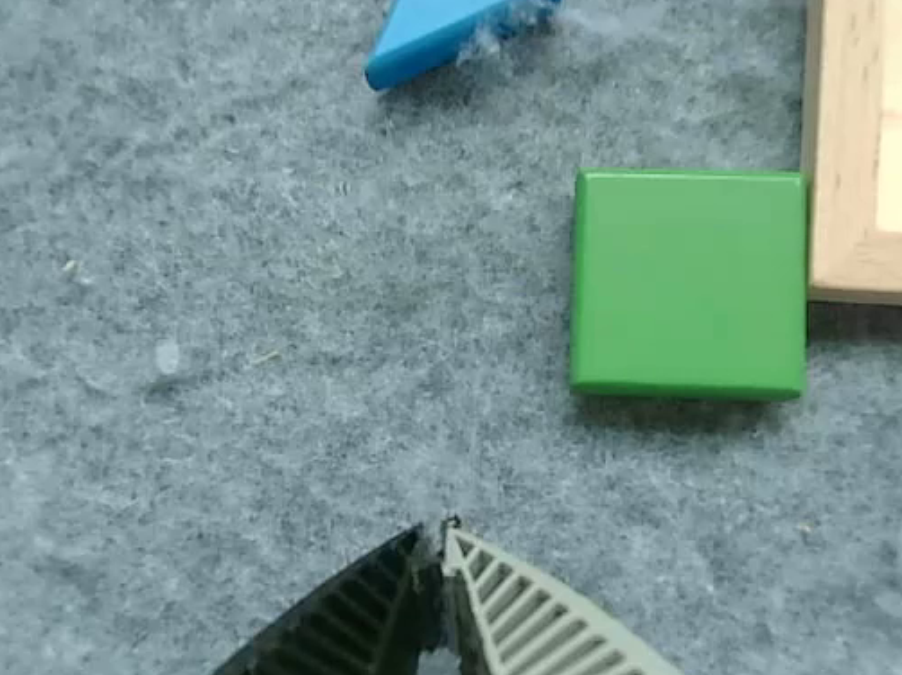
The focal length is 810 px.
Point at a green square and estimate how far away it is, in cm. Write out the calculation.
Location: (690, 282)
Edge pixels: (572, 283), (806, 286)
Size in pixels = sqrt((806 - 572)**2 + (286 - 283)**2) = 234 px
Real size ~ 3.5 cm
Distance = focal length * real size / size in pixels = 810 * 3.5 / 234 = 12.1 cm
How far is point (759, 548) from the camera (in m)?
0.130
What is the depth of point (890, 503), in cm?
12.9
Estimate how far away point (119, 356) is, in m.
0.140
